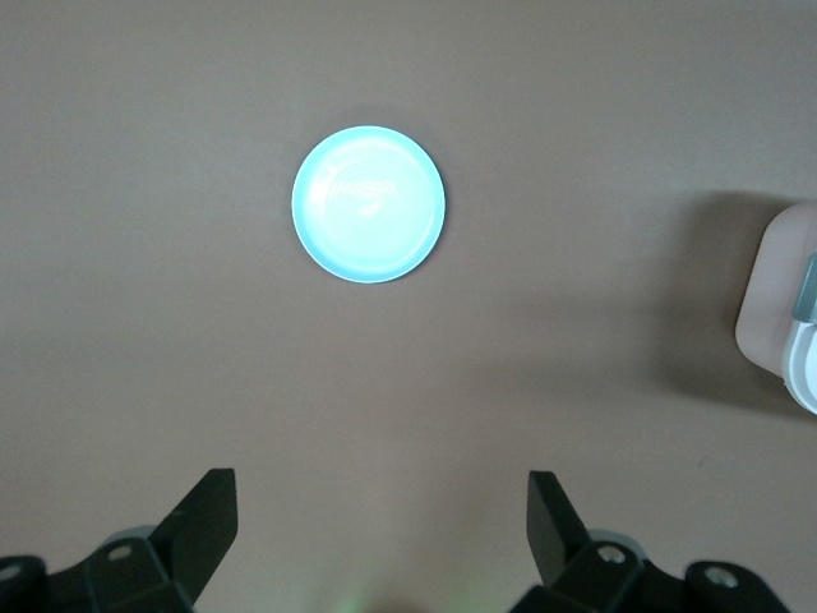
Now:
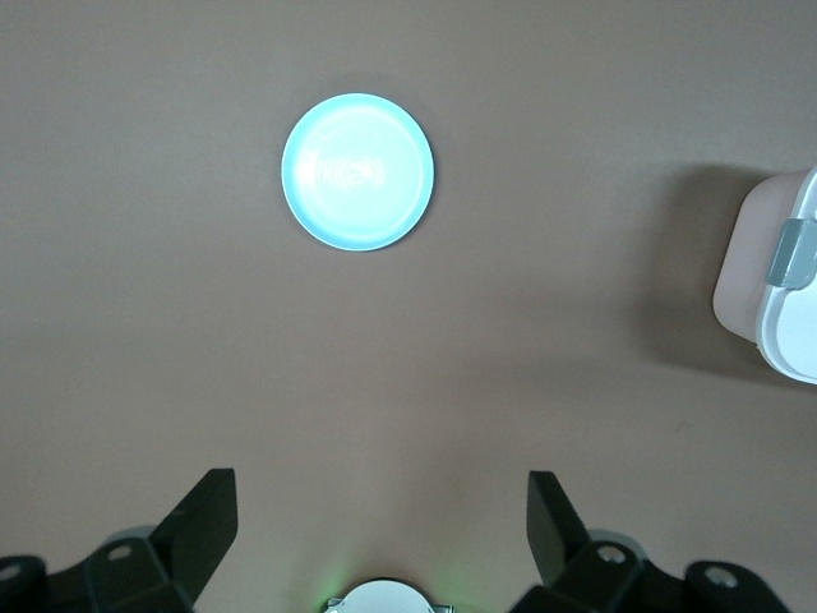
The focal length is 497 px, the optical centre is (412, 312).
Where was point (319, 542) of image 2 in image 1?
[331, 577]
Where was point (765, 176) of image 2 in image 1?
[788, 204]
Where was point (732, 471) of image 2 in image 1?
[759, 509]
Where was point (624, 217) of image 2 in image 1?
[641, 247]
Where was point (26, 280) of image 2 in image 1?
[40, 313]
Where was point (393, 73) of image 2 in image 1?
[404, 105]
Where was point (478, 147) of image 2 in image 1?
[489, 177]
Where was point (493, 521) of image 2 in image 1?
[509, 558]
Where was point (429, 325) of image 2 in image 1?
[441, 357]
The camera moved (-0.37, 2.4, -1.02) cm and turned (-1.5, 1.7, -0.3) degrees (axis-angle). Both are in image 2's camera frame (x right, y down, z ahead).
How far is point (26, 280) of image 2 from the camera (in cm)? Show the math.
Match in image 1: (40, 313)
Lens distortion: small
Without the rotation = (40, 313) rotated by (1.5, -1.7, 0.3) degrees = (16, 298)
Parallax in y = 298 - 280 = 18 px
Pixels from centre = 298 - 312 = -14 px
Depth = (focal length * move down - pixels from centre * move ahead) / parallax = (497 * 2.4 - (-14) * (-1.02)) / 18 = (1192.8 - 14.28) / 18 = 1178.52 / 18 = 65.5 cm
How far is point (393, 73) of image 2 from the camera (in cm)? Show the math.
Match in image 1: (404, 105)
Lens distortion: small
Without the rotation = (404, 105) rotated by (1.5, -1.7, 0.3) degrees = (390, 89)
Parallax in y = 89 - 73 = 16 px
Pixels from centre = 89 - 312 = -223 px
Depth = (focal length * move down - pixels from centre * move ahead) / parallax = (497 * 2.4 - (-223) * (-1.02)) / 16 = (1192.8 - 227.46) / 16 = 965.34 / 16 = 60.3 cm
